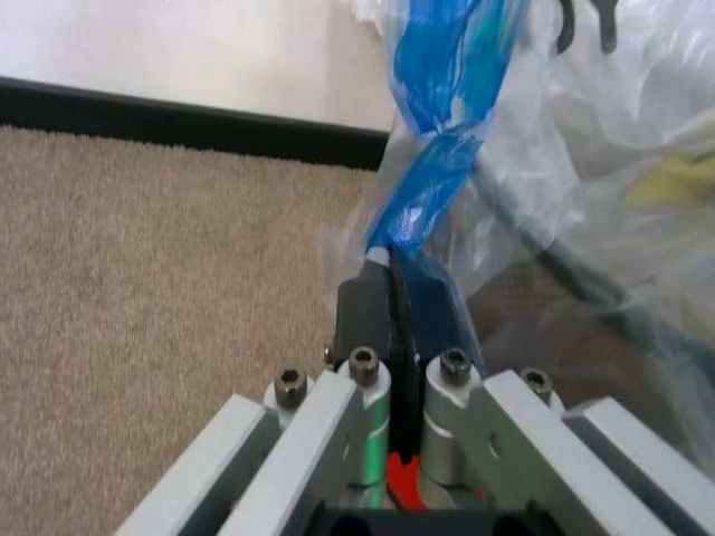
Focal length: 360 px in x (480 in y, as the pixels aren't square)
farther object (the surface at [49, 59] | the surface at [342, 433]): surface at [49, 59]
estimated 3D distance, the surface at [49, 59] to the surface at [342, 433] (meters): 0.525
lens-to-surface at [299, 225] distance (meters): 0.468
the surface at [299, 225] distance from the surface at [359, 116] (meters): 0.140
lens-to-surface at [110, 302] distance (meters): 0.363
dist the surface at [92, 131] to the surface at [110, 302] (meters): 0.204
